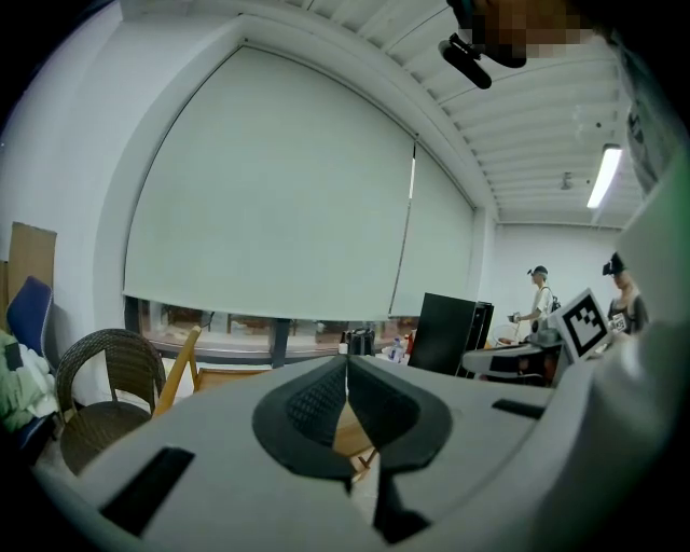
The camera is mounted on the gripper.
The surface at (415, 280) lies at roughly 1.5 m from the camera.
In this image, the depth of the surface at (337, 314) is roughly 1.1 m.
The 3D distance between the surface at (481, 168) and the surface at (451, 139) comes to 0.8 m.
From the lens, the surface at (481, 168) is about 1.7 m away.
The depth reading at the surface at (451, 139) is 1.3 m.
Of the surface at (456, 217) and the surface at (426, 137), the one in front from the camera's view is the surface at (426, 137).
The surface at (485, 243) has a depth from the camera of 2.2 m.
